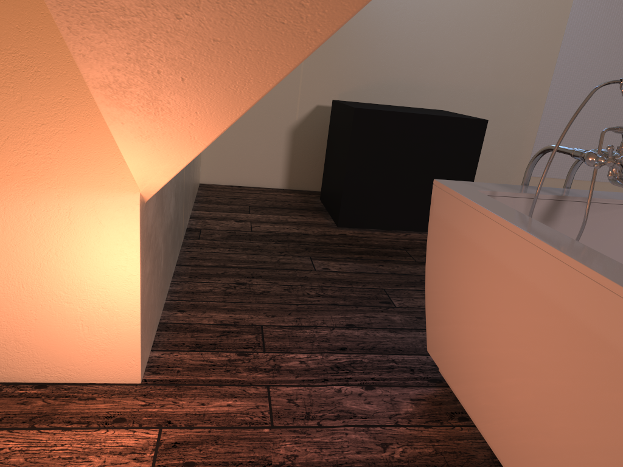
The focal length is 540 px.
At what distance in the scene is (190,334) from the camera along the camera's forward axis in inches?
77.8

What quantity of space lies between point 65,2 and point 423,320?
1908 mm

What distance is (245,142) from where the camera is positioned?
4366 millimetres

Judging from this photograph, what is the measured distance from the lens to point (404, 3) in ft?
13.7

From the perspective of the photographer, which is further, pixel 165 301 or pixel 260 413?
pixel 165 301

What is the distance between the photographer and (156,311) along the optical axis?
1.95 m

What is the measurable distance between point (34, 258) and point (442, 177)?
8.74 feet

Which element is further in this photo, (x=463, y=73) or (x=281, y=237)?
(x=463, y=73)

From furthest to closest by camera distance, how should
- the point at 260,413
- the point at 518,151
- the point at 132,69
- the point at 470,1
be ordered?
the point at 518,151
the point at 470,1
the point at 260,413
the point at 132,69

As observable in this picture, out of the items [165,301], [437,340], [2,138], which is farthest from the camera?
[165,301]

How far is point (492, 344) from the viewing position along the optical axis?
4.43 ft

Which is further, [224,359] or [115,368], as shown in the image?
[224,359]

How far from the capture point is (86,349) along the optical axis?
158 centimetres

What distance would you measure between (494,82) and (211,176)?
247 cm

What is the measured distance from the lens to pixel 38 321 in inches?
60.2

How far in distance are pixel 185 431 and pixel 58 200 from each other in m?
0.70

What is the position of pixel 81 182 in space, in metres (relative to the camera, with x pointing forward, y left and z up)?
(1.39, 0.59, 0.19)

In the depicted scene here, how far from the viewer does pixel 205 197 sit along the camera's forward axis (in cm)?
398

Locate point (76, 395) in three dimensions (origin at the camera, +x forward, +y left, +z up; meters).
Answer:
(1.57, 0.68, -0.41)

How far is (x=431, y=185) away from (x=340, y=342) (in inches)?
71.6

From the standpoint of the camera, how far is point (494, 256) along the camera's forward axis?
135 cm

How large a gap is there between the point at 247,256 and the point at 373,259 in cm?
70

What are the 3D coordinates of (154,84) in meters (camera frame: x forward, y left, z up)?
(0.83, 0.24, 0.26)
